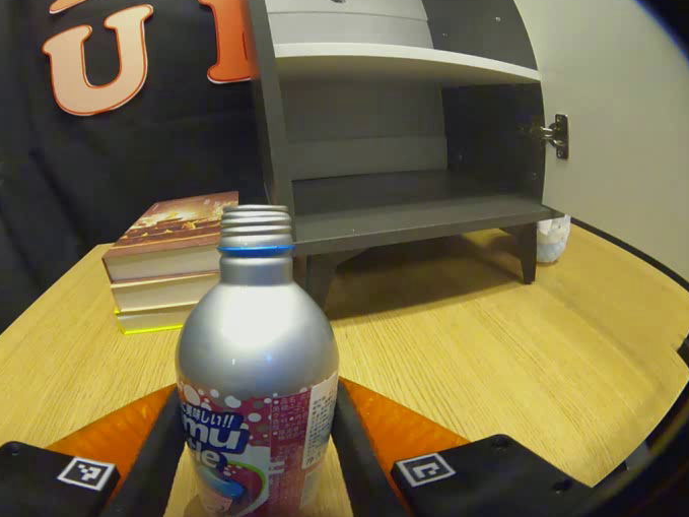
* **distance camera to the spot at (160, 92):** 570 mm.
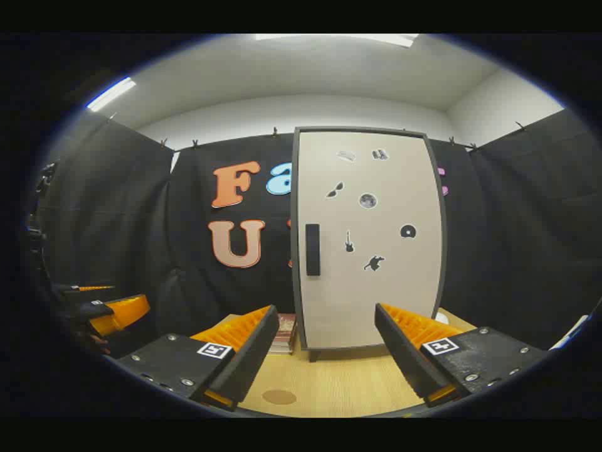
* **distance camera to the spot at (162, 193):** 1059 mm.
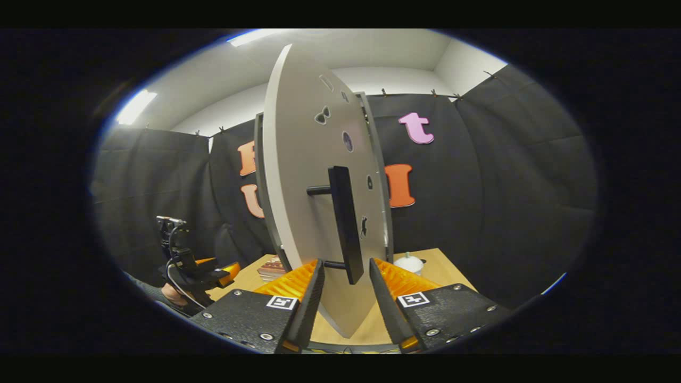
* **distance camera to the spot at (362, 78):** 1381 mm.
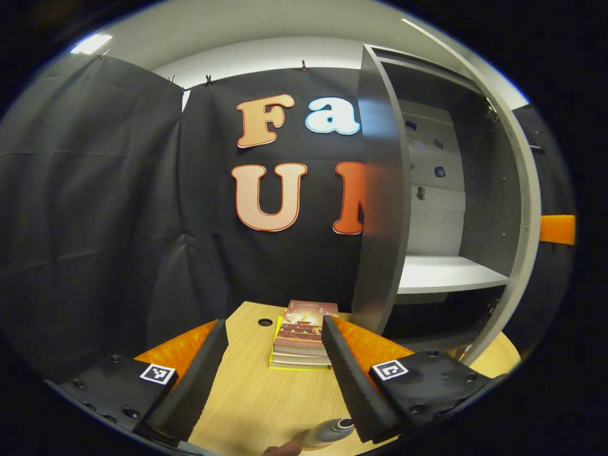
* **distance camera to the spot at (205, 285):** 872 mm.
